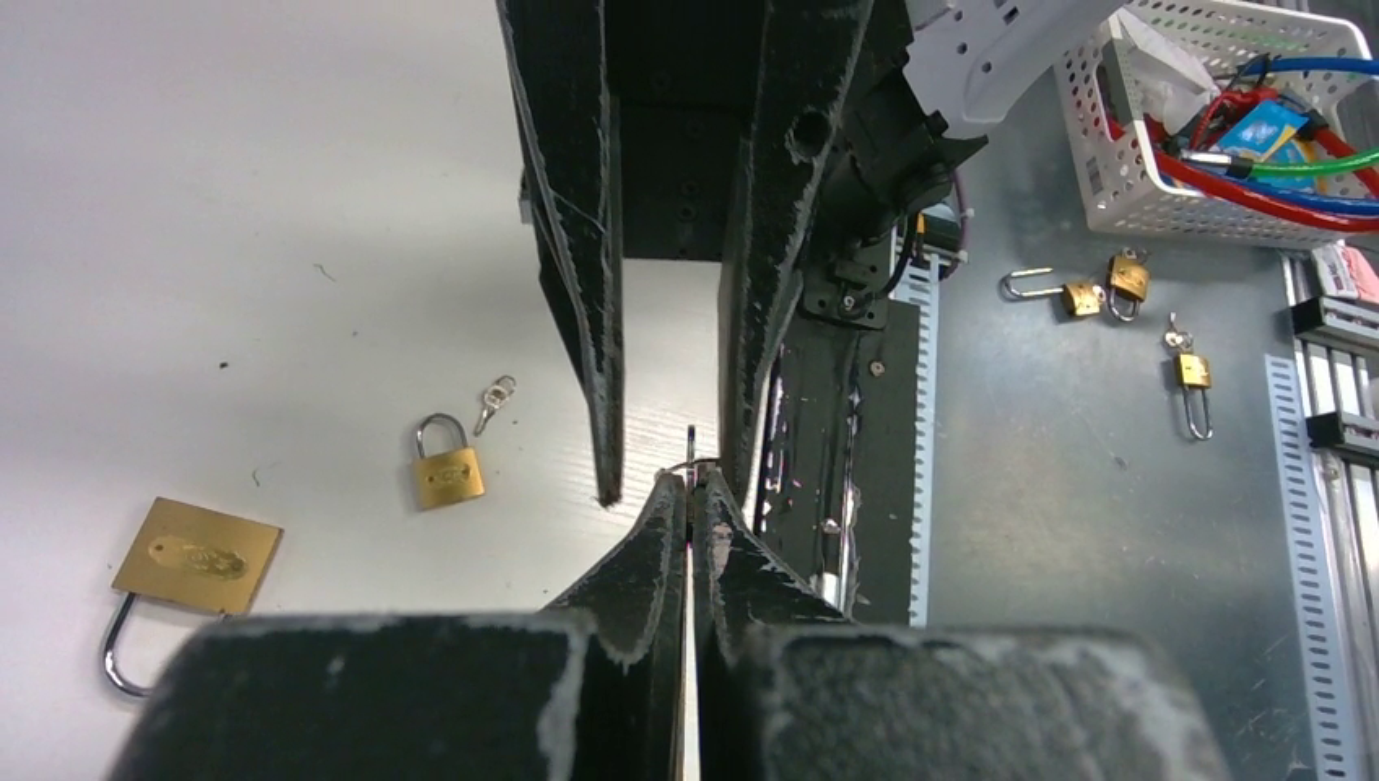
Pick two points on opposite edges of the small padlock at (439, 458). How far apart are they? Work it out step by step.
True size ~ 3.7 cm
Edge pixels: (413, 465), (473, 451)
Size in pixels = sqrt((473 - 413)**2 + (465 - 451)**2) = 62 px
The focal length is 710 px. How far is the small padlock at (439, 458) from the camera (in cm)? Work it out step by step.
Distance = focal length * true size / size in pixels = 710 * 3.7 / 62 = 42.4 cm
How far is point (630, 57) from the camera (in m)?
0.155
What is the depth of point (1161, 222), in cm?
61.1
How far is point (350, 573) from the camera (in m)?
0.410
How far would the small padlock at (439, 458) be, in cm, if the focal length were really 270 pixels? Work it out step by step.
Distance = focal length * true size / size in pixels = 270 * 3.7 / 62 = 16.1 cm
